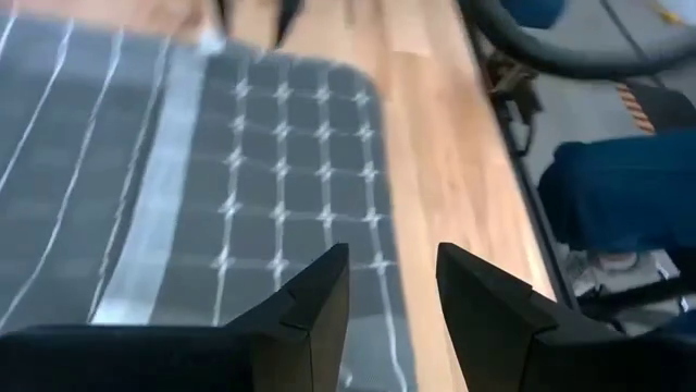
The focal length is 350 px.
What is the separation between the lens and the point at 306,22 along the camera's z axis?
1.129ft

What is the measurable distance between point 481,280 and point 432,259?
0.585 feet

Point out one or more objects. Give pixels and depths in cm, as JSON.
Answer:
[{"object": "cloth", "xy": [273, 163], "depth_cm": 25.5}]

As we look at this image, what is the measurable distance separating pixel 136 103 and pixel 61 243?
10.9 centimetres

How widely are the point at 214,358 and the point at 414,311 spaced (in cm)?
20.8

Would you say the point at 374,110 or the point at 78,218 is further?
the point at 374,110

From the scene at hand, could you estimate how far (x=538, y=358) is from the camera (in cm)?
5.3

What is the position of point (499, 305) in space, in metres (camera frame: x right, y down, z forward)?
(0.028, 0.020, 0.065)

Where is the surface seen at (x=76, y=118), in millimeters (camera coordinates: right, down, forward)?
(-184, -55, 234)

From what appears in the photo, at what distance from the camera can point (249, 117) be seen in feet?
0.884

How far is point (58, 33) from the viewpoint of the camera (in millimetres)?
264

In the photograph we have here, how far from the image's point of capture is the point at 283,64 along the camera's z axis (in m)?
0.306

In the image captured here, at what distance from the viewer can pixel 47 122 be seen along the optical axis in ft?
0.746

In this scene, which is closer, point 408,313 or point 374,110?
point 408,313

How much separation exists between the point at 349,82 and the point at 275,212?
0.148m

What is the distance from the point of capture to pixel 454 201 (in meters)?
0.281

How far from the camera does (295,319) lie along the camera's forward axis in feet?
0.200
